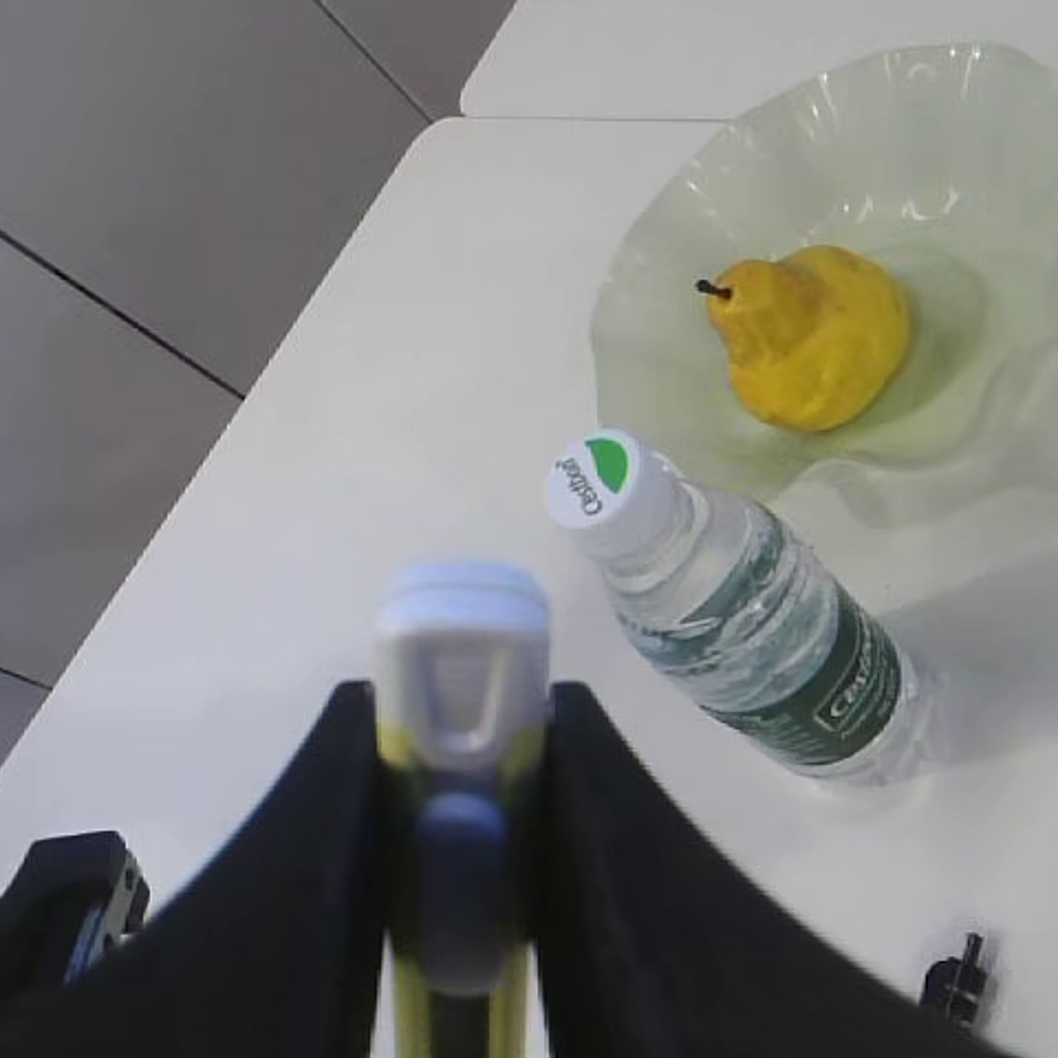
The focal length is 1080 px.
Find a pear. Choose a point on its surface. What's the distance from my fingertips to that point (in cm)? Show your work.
Where the fingertips would meet: pixel (454, 713), depth ~ 12.1 cm
Pear: pixel (814, 333), depth ~ 41.8 cm
Ahead = object depth - fingertip depth = 41.8 - 12.1 = 29.7 cm
Right of the fingertips ~ 13.6 cm
Down from the fingertips ~ -8.4 cm
Total distance = sqrt(ahead**2 + right**2 + down**2) = sqrt(29.7**2 + 13.6**2 + (-8.4)**2) = 33.7 cm
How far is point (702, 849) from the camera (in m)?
0.083
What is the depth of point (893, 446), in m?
0.436
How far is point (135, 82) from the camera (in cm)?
111.6
